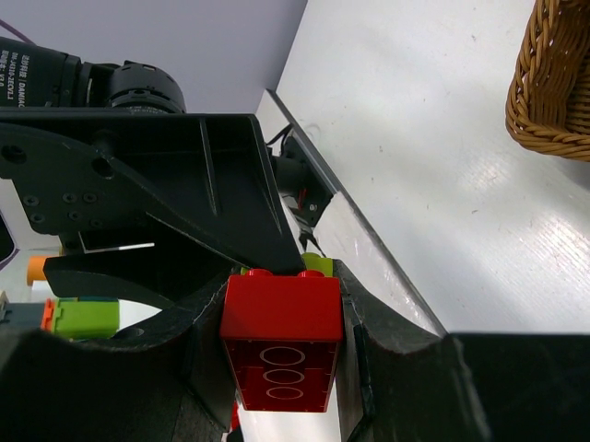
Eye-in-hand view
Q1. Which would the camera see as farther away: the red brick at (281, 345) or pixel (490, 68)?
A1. pixel (490, 68)

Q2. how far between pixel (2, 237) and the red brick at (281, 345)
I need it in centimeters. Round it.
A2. 16 centimeters

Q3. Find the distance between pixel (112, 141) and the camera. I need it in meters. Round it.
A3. 0.14 meters

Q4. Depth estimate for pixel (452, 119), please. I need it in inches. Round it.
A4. 15 inches

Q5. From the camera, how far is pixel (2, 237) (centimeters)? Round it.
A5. 17 centimeters

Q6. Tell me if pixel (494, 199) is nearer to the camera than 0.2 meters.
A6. no

